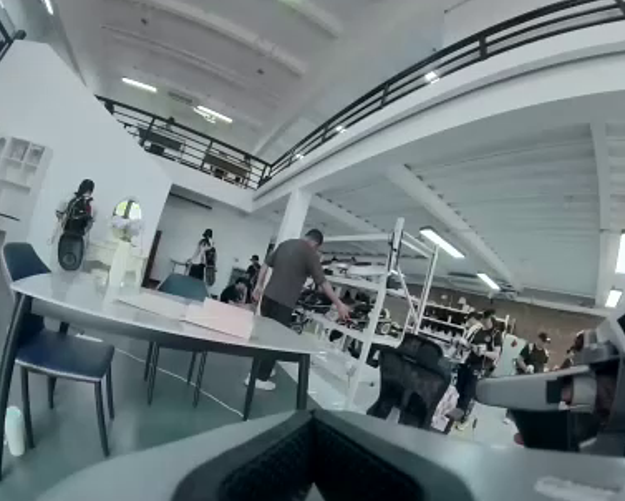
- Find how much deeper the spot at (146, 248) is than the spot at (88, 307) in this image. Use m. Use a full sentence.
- In this image, the spot at (146, 248) is behind the spot at (88, 307) by roughly 2.88 metres.
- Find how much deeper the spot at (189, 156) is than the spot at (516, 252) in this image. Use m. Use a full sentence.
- In this image, the spot at (189, 156) is behind the spot at (516, 252) by roughly 1.63 metres.
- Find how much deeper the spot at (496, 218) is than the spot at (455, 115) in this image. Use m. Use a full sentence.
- In this image, the spot at (496, 218) is behind the spot at (455, 115) by roughly 1.39 metres.
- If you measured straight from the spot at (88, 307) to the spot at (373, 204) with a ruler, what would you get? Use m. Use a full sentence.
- The direct distance between the spot at (88, 307) and the spot at (373, 204) works out to 4.11 metres.
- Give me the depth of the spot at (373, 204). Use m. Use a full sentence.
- The range from the camera to the spot at (373, 204) is 4.20 metres.
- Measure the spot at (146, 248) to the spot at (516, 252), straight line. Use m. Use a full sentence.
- A straight line from the spot at (146, 248) to the spot at (516, 252) would be 6.19 metres long.
